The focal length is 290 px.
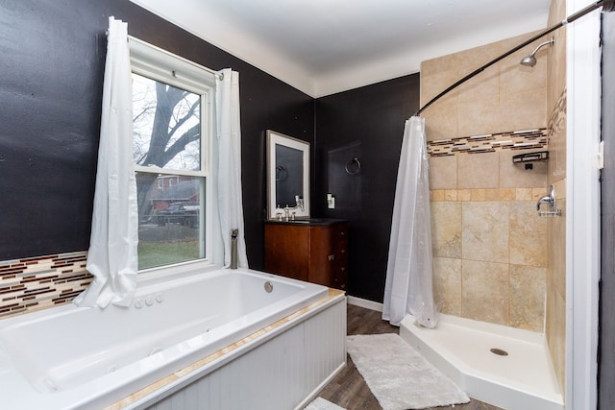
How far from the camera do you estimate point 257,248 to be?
2688 mm

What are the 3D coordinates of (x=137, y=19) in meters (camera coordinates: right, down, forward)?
(-1.06, -1.16, 1.83)

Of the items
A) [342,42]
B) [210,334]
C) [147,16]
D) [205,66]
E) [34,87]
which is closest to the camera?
[210,334]

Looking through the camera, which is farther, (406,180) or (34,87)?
(406,180)

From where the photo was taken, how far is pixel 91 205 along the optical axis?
1660 millimetres

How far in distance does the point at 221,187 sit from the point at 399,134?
5.76ft

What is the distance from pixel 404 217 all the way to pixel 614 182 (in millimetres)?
1569

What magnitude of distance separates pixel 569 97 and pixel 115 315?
2430 mm

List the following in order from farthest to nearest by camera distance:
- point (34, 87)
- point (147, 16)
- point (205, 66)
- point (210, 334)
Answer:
point (205, 66), point (147, 16), point (34, 87), point (210, 334)

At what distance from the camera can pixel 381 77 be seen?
9.72 ft

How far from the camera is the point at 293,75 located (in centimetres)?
310

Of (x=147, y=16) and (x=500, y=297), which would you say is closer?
(x=147, y=16)

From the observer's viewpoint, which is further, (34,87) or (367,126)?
(367,126)

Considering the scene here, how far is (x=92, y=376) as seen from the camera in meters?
1.52

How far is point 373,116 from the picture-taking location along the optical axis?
9.85 feet

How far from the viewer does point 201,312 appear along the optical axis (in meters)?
2.08

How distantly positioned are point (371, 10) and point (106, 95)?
6.24 ft

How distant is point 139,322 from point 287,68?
2.60 meters

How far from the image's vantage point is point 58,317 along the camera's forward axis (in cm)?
145

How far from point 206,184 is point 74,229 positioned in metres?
0.94

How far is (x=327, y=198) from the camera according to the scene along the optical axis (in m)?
3.32

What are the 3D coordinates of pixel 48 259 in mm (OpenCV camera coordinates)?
(-1341, 284, 1508)

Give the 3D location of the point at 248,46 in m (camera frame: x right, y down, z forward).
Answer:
(-0.52, -1.40, 2.57)
